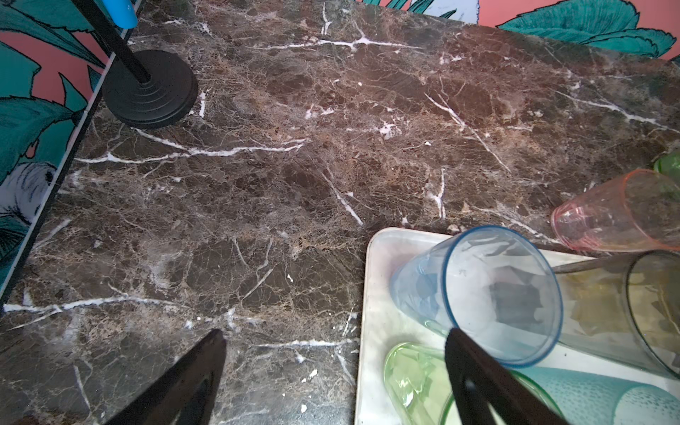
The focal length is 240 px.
Query: Out of the surface at (366, 217) and the surface at (612, 360), which one is the farther away?
1) the surface at (612, 360)
2) the surface at (366, 217)
Result: 2
Query: depth from camera for the surface at (236, 130)
1) 65.4 cm
2) 16.4 cm
3) 32.8 cm
Result: 3
Query: Does the surface at (524, 252) appear closer to the camera than the surface at (386, 106) in this picture?
1) Yes
2) No
Result: 1
Query: Give me the range from the camera to the surface at (161, 94).
1) 31.1 cm
2) 15.0 cm
3) 64.7 cm
Result: 1
Query: how far away is the surface at (166, 88) from the camera in this shot
1) 7.5 cm
2) 3.7 cm
3) 31.4 cm
4) 15.4 cm
Result: 3
